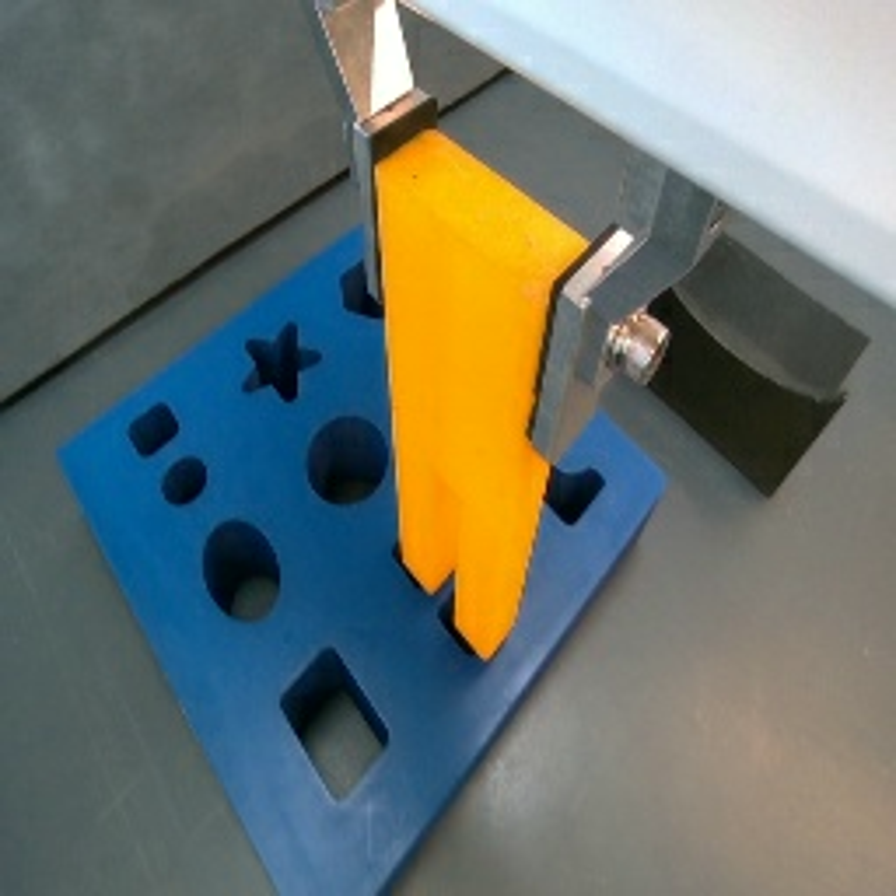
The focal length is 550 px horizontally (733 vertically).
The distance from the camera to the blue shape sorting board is 27 centimeters.
